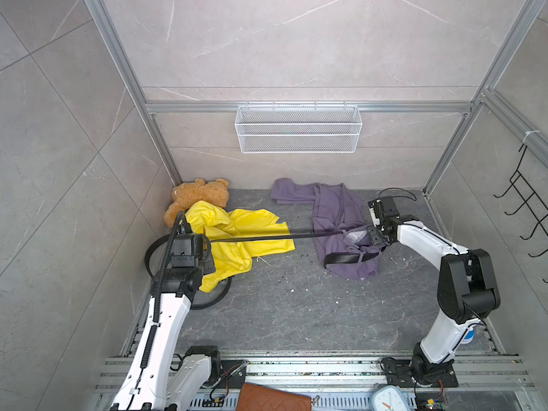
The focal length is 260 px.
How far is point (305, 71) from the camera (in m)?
0.848
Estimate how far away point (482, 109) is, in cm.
92.4
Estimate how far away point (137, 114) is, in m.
0.921
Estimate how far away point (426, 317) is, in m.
0.863
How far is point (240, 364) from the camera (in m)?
0.757
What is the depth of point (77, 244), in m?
0.664
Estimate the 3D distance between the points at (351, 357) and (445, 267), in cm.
45.4
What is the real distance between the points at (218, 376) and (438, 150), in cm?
115.3
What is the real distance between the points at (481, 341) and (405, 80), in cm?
88.8
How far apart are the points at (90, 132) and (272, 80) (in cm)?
56.3
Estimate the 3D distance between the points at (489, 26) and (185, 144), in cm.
111.3
